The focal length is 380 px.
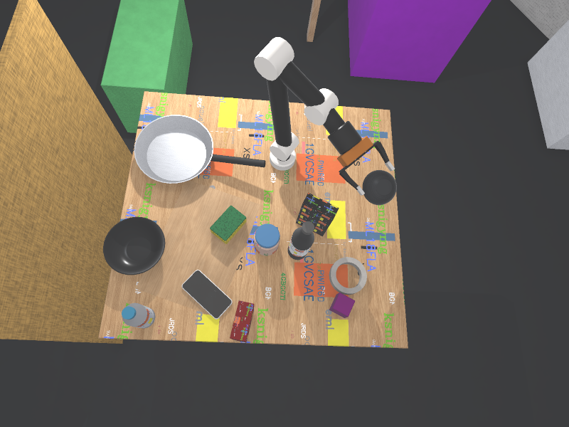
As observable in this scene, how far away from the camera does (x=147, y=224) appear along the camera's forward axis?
1.100m

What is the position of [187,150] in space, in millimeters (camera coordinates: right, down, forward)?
(-312, -202, 1218)

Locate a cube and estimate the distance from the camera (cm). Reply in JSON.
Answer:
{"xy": [342, 305], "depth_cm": 104.8}

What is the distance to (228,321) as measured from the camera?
1.056 m

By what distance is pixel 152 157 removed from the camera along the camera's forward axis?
1200mm

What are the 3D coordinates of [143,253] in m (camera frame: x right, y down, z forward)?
(-0.408, 0.116, 1.096)

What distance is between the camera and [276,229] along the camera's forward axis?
3.470 feet

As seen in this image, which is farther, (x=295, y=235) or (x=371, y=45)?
(x=371, y=45)

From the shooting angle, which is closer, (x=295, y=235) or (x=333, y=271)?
(x=295, y=235)

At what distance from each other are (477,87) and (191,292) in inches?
89.58

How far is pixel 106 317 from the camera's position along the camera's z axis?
1033mm

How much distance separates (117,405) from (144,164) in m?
1.152

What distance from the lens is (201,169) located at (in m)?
1.175

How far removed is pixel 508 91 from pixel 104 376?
281.2 cm

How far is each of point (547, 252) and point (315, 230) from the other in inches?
65.00

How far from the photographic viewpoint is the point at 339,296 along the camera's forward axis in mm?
1056

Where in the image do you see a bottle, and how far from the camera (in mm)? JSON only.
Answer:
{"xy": [138, 315], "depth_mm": 924}

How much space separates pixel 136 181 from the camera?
3.849 ft

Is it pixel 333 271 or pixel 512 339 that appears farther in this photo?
pixel 512 339

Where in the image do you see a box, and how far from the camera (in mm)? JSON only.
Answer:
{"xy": [316, 213], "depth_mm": 1027}
